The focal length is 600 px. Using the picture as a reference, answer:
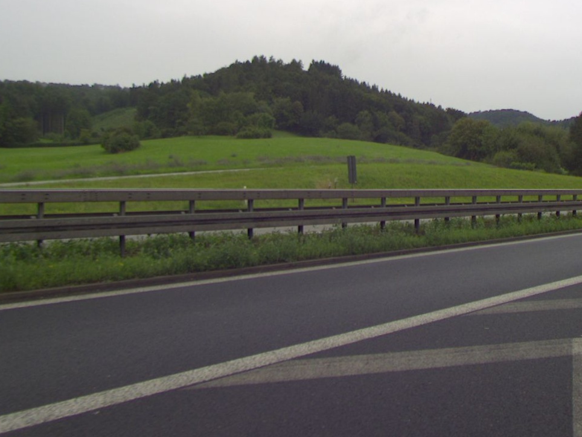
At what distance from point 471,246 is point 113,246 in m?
7.72

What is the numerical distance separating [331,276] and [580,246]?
24.3ft

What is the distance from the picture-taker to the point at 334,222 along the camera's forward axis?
1291 cm

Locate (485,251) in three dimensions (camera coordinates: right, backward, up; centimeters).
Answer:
(417, -1258, -69)

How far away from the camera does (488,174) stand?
51731 mm

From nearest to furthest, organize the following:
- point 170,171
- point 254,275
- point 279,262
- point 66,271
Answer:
point 66,271 → point 254,275 → point 279,262 → point 170,171

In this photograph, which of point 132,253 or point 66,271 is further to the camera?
point 132,253

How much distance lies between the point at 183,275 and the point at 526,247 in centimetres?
809

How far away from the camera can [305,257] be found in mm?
11381

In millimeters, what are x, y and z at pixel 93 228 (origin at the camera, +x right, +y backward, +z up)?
(-3103, -9823, -148)

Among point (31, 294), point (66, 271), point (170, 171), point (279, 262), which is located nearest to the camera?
point (31, 294)

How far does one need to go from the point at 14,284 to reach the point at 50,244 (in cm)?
239

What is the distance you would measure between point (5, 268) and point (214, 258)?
3.12 metres

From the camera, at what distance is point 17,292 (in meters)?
8.20

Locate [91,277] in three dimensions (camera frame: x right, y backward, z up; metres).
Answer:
(-2.85, -8.99, -0.81)

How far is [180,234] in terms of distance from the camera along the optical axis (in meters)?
12.3

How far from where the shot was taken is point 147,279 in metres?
9.31

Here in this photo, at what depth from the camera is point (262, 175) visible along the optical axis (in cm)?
3672

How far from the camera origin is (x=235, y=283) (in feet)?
29.4

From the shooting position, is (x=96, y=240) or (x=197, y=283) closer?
(x=197, y=283)

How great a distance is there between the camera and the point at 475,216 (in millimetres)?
17249

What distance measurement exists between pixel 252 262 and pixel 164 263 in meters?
1.61
